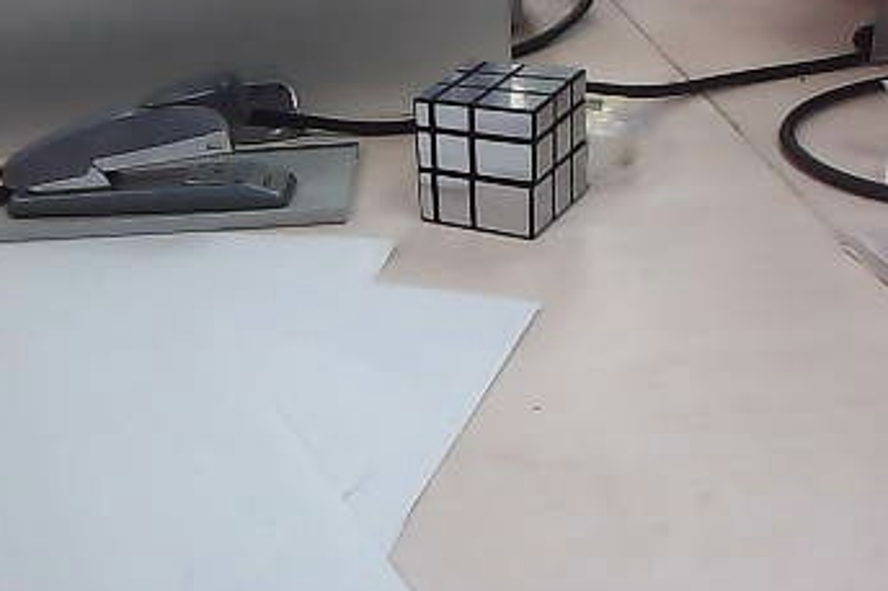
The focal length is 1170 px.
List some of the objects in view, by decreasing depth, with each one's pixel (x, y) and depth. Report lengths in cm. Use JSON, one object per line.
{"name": "gray stapler", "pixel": [176, 153], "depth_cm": 54.1}
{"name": "mirrored puzzle cube", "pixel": [499, 148], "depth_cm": 48.7}

